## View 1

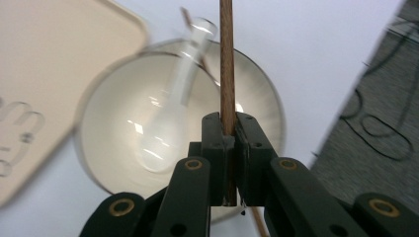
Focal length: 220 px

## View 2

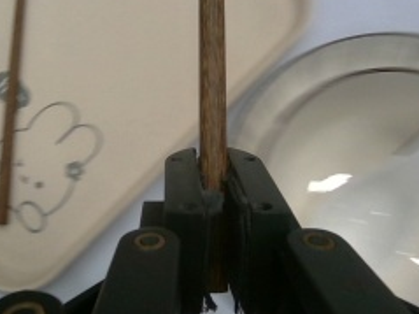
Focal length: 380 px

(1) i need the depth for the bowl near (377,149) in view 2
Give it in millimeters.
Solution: 187 millimetres
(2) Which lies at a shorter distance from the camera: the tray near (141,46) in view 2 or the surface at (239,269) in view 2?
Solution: the surface at (239,269) in view 2
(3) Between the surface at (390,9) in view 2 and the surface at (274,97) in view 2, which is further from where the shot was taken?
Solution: the surface at (390,9) in view 2
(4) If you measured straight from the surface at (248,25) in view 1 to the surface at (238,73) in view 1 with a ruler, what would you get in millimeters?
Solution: 81 millimetres
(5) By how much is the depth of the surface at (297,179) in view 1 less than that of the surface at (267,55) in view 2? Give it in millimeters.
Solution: 186 millimetres
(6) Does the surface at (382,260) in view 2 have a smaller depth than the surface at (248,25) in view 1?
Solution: yes
